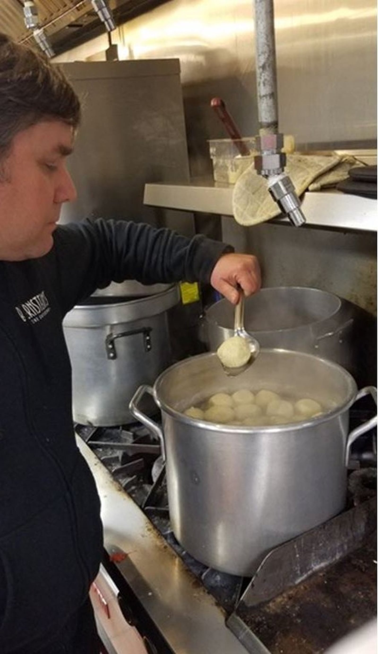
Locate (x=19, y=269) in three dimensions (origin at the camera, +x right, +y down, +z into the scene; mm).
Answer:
(-264, -89, 857)

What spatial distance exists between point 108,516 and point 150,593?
0.22 metres

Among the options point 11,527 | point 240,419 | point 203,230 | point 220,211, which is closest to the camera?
point 11,527

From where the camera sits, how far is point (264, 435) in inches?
28.3

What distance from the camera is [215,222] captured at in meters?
1.63

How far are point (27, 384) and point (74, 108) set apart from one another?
38cm

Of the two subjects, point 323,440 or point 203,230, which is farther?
point 203,230

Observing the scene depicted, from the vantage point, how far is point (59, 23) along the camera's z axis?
182cm

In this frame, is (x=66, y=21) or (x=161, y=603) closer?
(x=161, y=603)

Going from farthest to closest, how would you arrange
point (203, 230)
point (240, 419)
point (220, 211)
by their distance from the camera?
point (203, 230), point (220, 211), point (240, 419)

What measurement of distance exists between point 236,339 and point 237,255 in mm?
171

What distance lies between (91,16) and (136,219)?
0.82m

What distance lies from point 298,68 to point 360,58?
181 mm

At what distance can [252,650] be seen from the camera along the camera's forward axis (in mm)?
701

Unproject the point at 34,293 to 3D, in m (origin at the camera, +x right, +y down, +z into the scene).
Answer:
(-0.24, -0.05, 0.87)

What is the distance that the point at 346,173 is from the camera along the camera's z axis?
878 millimetres

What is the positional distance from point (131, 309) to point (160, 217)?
0.40 meters

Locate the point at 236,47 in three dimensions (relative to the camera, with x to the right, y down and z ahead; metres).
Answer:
(0.12, -0.71, 1.41)

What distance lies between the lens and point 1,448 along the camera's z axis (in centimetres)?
74

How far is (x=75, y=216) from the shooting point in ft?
4.61

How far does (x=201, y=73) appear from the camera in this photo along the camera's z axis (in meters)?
1.56

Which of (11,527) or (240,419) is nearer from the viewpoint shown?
(11,527)

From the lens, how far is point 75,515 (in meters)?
0.82
